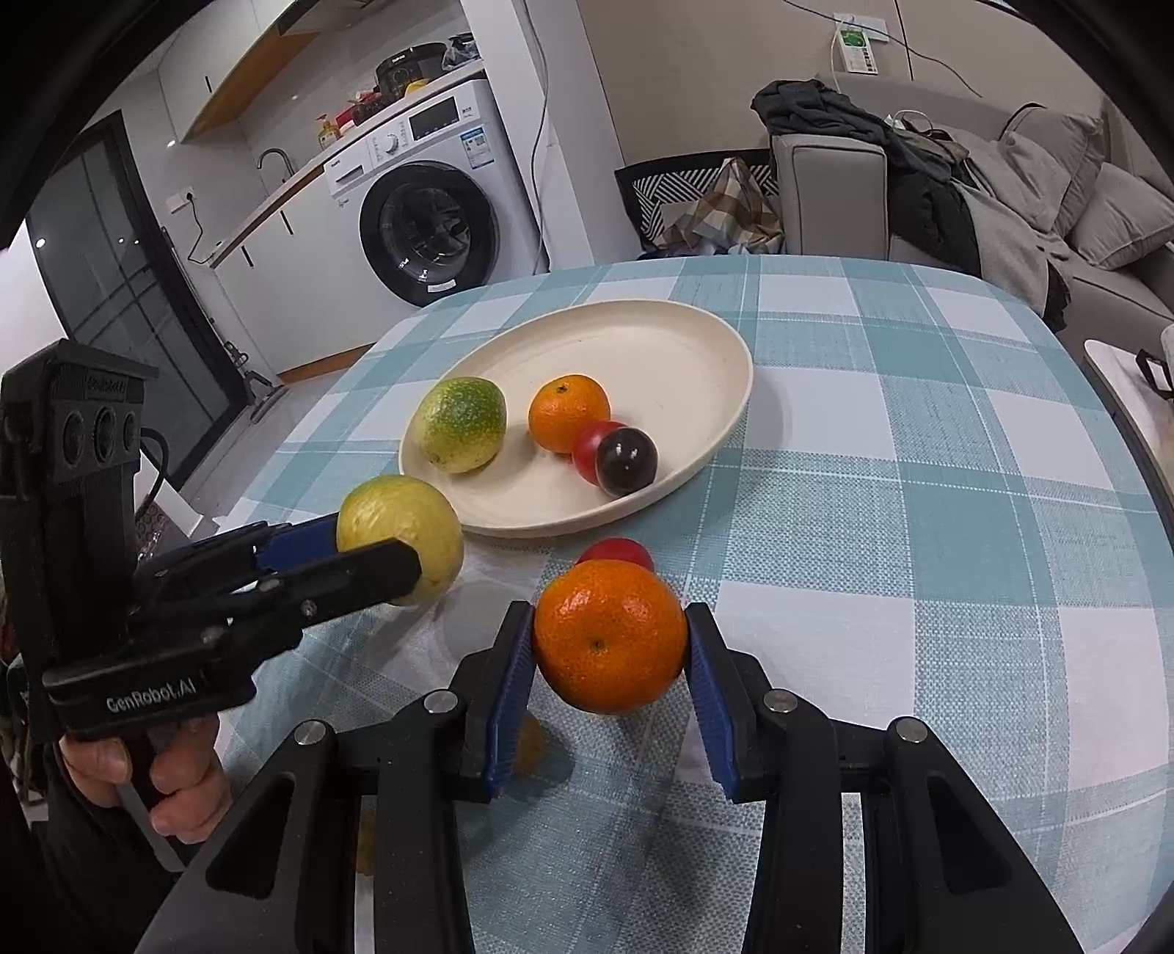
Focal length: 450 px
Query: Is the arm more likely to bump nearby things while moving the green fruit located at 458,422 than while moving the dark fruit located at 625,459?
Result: Yes
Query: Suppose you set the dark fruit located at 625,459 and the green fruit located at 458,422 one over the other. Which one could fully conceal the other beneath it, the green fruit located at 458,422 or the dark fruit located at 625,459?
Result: The green fruit
